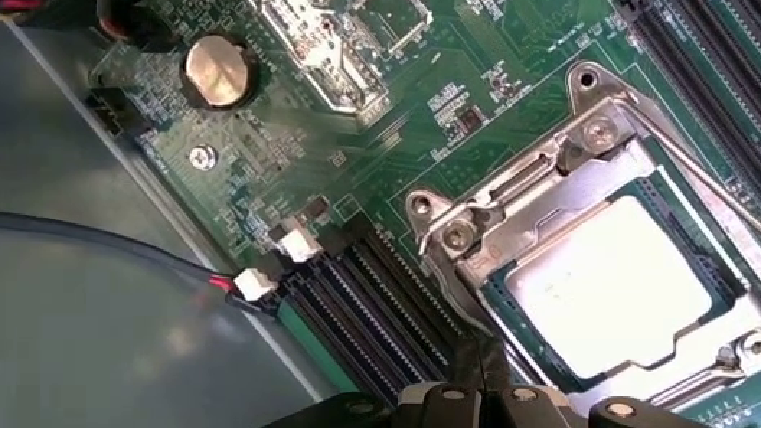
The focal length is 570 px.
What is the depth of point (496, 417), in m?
0.115
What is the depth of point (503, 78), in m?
0.151
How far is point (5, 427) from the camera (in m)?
0.108
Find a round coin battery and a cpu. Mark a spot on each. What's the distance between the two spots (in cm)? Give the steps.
Round coin battery: pixel (219, 72), depth ≈ 16.2 cm
Cpu: pixel (614, 286), depth ≈ 15.0 cm
Difference in the image plane ≈ 12.5 cm
Depth difference = 16.2 - 15.0 = 1.2 cm
Distance = √(difference in the image plane² + depth difference²) = √(12.5² + 1.2²) = 12.6 cm
